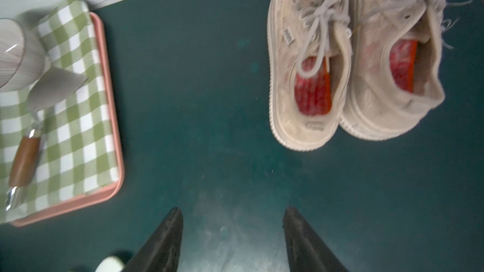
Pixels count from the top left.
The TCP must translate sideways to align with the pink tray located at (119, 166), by sixteen centimetres left.
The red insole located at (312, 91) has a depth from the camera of nineteen centimetres.
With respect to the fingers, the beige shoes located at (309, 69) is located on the right.
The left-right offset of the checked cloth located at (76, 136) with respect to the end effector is twenty-five centimetres left.
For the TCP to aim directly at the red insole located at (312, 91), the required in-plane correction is nine centimetres right and three centimetres up.
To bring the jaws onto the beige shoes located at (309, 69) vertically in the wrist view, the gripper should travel five centimetres up.
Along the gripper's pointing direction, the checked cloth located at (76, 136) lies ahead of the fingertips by nineteen centimetres.
